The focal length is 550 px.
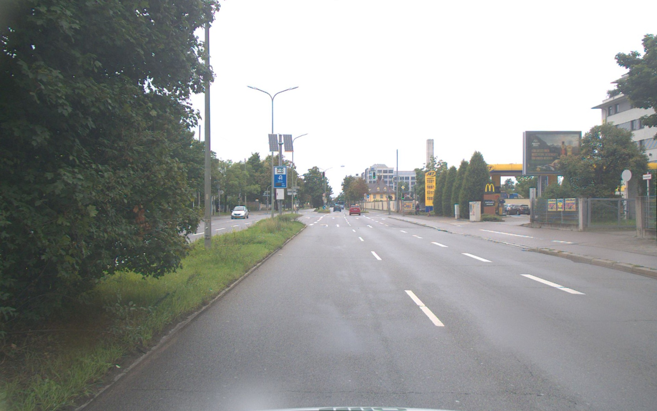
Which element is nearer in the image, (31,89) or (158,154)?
(31,89)

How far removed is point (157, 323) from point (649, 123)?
20.2 meters

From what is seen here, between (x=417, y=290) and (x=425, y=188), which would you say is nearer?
(x=417, y=290)

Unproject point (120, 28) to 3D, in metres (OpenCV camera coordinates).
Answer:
(-1.73, -1.34, 4.48)

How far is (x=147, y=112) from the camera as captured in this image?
18.6ft

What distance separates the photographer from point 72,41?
4.65 m

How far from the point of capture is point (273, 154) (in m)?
44.2

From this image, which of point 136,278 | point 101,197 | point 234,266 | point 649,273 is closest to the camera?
point 101,197

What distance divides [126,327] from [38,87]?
2382 millimetres

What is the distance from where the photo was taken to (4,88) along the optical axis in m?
4.37

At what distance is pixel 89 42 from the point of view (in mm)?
4843

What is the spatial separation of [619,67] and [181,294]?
18.5 meters

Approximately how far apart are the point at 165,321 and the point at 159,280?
210 cm

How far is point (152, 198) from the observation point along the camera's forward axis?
250 inches

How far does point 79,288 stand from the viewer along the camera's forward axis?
5.87m

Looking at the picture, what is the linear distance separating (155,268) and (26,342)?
229 centimetres

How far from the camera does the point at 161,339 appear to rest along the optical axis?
5838mm

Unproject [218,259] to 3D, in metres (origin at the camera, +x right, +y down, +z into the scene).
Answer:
(-2.52, 1.18, 12.03)

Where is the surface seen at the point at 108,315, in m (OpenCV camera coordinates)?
(-2.38, 1.13, 5.82)

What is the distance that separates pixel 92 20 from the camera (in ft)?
14.4

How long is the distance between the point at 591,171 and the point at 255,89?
25.4m

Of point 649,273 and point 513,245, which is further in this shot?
point 513,245

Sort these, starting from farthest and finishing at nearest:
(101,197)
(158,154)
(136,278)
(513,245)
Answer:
1. (513,245)
2. (136,278)
3. (158,154)
4. (101,197)
